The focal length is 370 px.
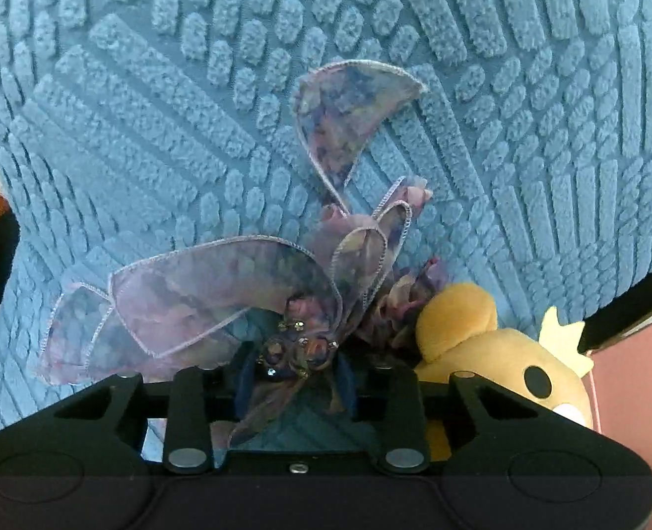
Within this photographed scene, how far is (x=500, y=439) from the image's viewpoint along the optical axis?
0.208 ft

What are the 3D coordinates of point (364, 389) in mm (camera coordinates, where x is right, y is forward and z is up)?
(11, 102, -35)

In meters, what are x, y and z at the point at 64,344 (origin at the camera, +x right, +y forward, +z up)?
(-0.125, 0.145, -0.038)

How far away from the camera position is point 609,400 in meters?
0.192

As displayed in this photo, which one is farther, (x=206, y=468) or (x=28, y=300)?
(x=28, y=300)

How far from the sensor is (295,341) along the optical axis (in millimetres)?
138

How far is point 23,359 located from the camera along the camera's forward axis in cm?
14.0

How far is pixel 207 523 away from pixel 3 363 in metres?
0.175

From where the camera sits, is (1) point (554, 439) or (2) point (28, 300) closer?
(1) point (554, 439)

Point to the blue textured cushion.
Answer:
(151, 147)

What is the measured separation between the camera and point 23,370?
13.8cm

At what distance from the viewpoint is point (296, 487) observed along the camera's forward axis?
54 mm

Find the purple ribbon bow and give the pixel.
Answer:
(250, 296)

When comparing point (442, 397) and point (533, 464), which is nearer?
point (533, 464)

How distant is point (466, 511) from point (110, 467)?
0.060m

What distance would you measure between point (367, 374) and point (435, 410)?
23 millimetres

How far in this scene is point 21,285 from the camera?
0.148 m

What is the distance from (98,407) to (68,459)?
1.18 inches

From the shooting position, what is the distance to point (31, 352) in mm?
142
